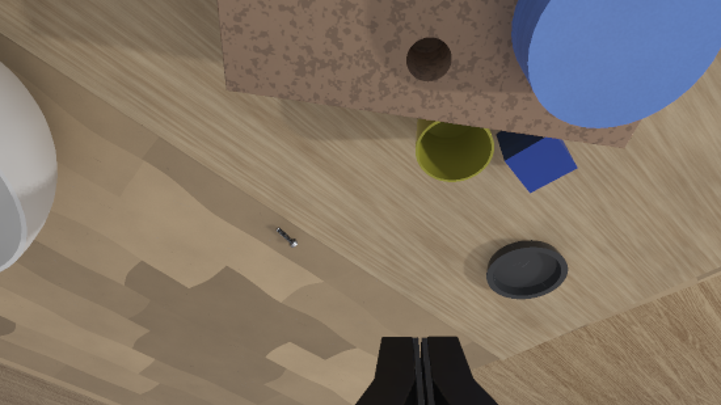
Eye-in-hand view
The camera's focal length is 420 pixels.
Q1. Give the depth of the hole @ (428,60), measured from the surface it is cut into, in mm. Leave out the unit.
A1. 26

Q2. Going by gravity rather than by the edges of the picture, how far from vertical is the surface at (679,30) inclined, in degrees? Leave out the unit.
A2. 90

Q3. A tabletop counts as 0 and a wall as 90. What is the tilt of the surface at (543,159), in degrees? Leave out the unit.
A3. 0

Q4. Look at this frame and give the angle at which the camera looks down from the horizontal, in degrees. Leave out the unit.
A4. 50

